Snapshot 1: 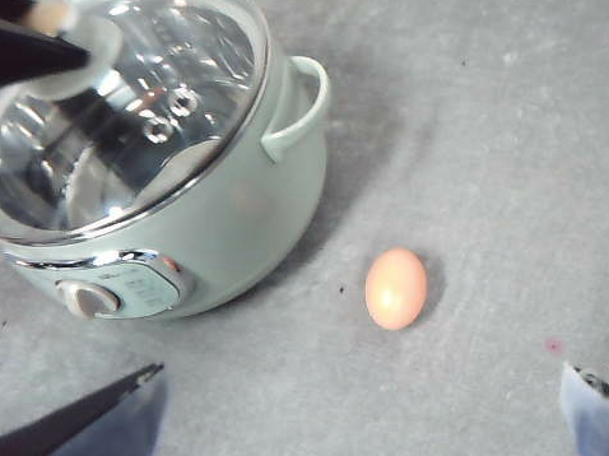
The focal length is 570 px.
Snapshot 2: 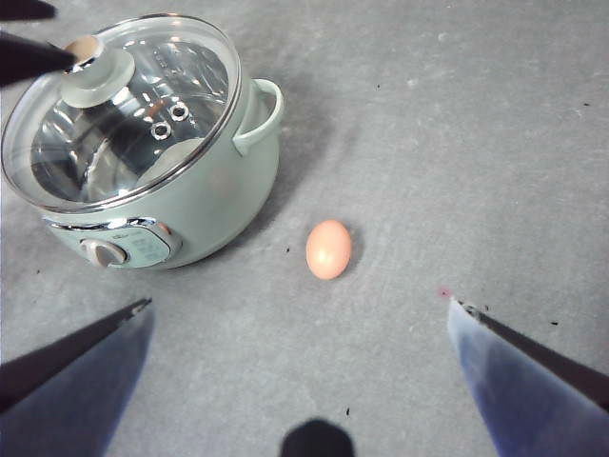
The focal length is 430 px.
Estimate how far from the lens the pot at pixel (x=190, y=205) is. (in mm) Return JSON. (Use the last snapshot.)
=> {"answer_mm": 369}
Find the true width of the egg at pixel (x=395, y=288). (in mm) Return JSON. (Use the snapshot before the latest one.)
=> {"answer_mm": 44}
